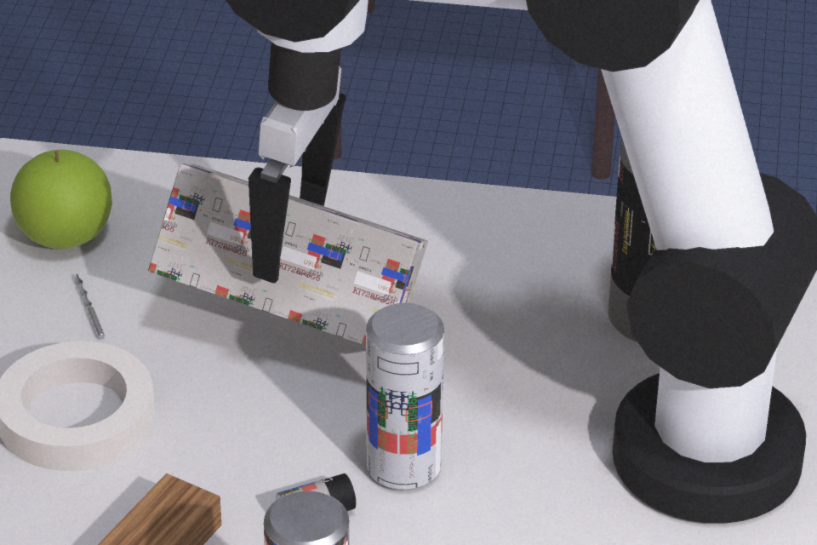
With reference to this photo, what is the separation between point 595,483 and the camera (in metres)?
1.749

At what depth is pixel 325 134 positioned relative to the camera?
1796 mm

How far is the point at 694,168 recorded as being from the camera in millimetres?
1576

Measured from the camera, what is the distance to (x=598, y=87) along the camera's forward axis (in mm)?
3363

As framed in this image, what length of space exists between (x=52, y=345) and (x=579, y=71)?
1.938 metres

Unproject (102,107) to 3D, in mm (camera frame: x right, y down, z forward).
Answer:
(-443, -238, 3578)

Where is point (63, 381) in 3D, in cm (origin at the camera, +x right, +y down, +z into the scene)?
(-25.5, 8.0, 182.5)

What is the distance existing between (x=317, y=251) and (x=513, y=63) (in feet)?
6.260

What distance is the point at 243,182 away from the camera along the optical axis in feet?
5.994

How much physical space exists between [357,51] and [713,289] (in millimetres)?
2141

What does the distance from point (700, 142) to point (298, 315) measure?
37.5 cm

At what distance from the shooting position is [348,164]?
3.474 m

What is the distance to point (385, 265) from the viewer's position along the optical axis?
1791 millimetres

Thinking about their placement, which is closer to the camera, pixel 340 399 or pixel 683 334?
pixel 683 334

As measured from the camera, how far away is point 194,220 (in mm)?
1822

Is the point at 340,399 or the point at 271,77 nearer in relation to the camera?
the point at 271,77

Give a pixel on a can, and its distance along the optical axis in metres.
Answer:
(404, 395), 1.681 metres

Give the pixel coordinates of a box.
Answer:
(314,259)

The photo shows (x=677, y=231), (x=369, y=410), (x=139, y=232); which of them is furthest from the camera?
(x=139, y=232)
